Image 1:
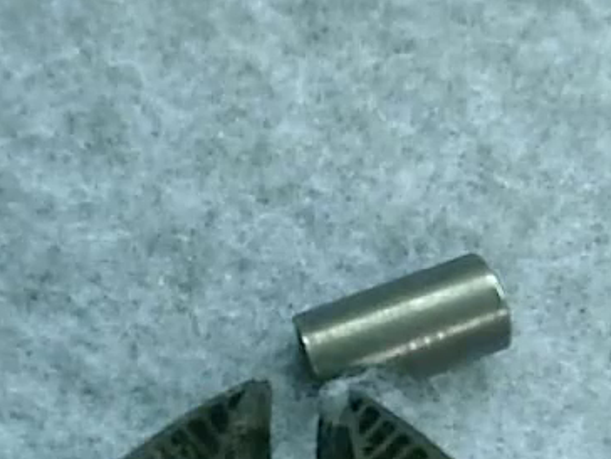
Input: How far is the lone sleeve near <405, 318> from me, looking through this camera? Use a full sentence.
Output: The distance between the lens and the lone sleeve near <405, 318> is 5 inches.
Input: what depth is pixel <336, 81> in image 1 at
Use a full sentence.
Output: The image puts pixel <336, 81> in image 1 at a depth of 6 inches.
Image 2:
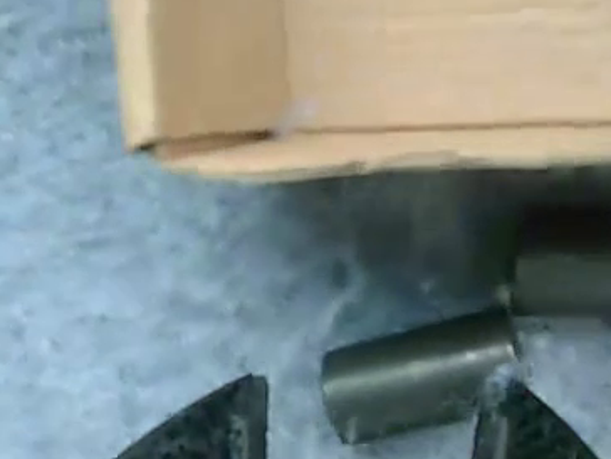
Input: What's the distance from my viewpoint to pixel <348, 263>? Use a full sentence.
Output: The distance between the lens and pixel <348, 263> is 6 inches.
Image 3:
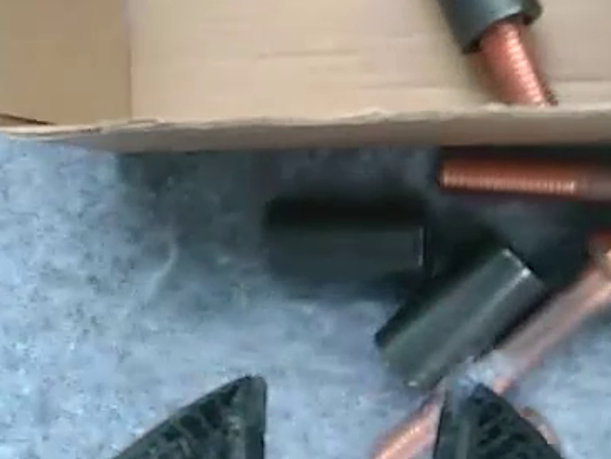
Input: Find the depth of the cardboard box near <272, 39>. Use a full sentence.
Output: From the look of it, the cardboard box near <272, 39> is 7 inches from the camera.
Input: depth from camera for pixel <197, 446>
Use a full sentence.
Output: Looking through the camera, pixel <197, 446> is about 4 inches away.
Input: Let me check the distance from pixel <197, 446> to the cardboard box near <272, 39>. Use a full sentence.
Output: From pixel <197, 446> to the cardboard box near <272, 39> it is 4 inches.
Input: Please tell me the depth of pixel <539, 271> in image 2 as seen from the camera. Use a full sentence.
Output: The estimated depth of pixel <539, 271> in image 2 from the camera is 5 inches.
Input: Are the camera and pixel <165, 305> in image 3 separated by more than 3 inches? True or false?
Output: true
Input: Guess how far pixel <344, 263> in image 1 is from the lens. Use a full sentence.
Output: The estimated depth of pixel <344, 263> in image 1 from the camera is 5 inches.
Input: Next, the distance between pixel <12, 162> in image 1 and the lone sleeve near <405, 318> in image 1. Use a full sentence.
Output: The vector from pixel <12, 162> in image 1 to the lone sleeve near <405, 318> in image 1 has a length of 3 inches.
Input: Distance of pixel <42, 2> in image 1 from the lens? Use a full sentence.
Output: Pixel <42, 2> in image 1 is at a depth of 6 inches.
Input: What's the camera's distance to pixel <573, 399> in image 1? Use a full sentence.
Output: Pixel <573, 399> in image 1 is at a depth of 5 inches.
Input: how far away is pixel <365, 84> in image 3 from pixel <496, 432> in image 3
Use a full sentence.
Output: Measured in 3D, the distance from pixel <496, 432> in image 3 to pixel <365, 84> in image 3 is 3 inches.
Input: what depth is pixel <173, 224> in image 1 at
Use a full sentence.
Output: Seen from the camera, pixel <173, 224> in image 1 lies at a depth of 5 inches.
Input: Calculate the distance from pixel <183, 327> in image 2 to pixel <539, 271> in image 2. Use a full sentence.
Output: Going straight from pixel <183, 327> in image 2 to pixel <539, 271> in image 2 covers 3 inches.
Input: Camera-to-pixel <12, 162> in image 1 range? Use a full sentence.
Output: Along the camera's viewing axis, pixel <12, 162> in image 1 is 6 inches out.
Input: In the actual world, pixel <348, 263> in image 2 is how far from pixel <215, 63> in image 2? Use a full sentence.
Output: Pixel <215, 63> in image 2 lies at a distance from pixel <348, 263> in image 2 of about 2 inches.
